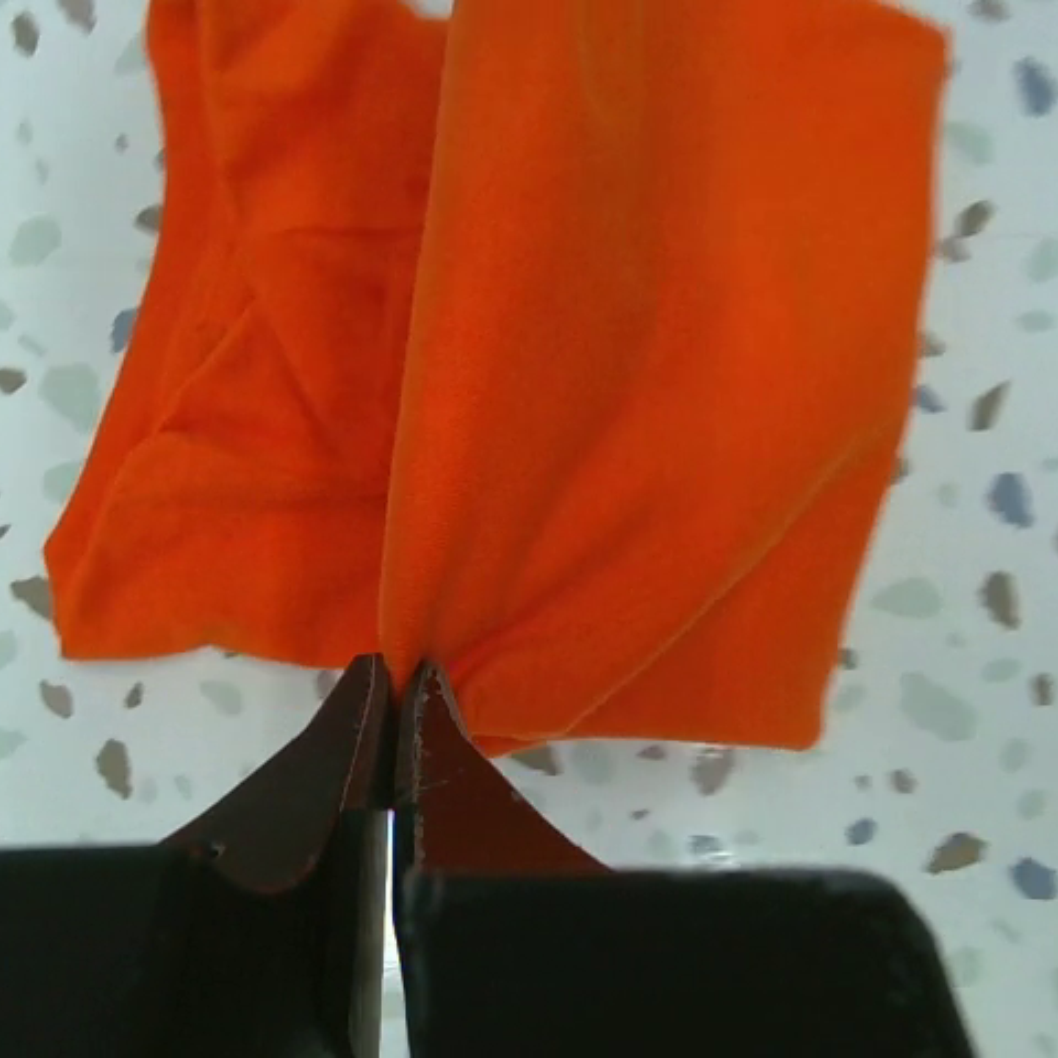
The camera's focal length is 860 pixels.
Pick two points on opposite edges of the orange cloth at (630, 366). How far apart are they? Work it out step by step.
True size ≈ 24.0 cm
Edge pixels: (156, 275), (905, 419)
Size in pixels = √((905 - 156)² + (419 - 275)²) = 763 px
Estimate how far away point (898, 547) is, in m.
0.275
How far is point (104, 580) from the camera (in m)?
0.268
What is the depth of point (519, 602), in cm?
19.7
